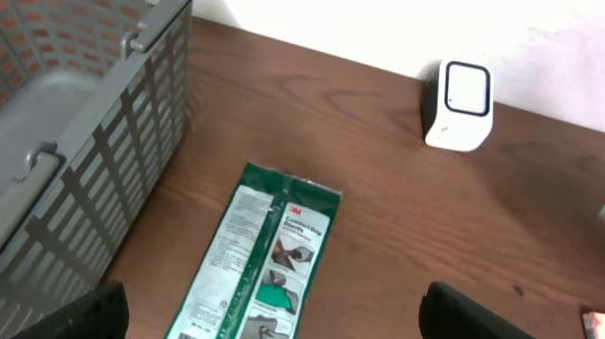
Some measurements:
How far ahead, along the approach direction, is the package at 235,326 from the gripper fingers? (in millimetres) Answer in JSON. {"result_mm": 220}
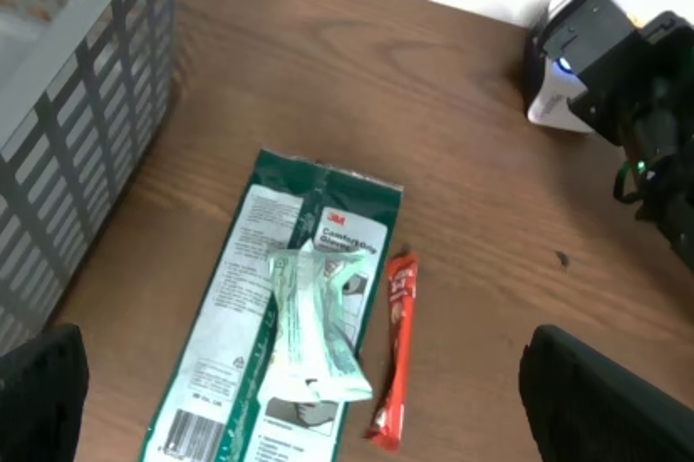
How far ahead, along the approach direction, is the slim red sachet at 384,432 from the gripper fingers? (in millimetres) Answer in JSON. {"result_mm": 200}
